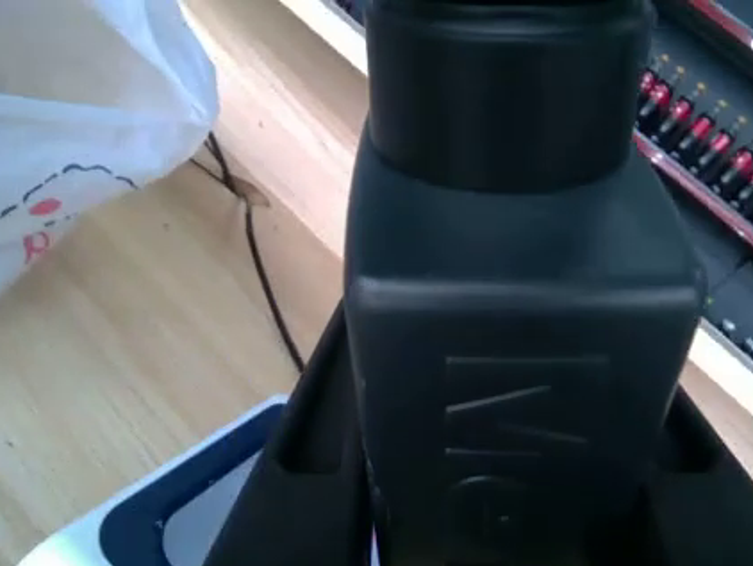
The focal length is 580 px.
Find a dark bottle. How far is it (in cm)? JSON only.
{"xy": [684, 152], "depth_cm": 169.1}
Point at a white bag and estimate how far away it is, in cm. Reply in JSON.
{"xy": [82, 109], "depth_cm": 22.9}
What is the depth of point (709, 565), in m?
0.068
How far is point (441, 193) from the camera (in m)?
0.061
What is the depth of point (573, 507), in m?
0.075
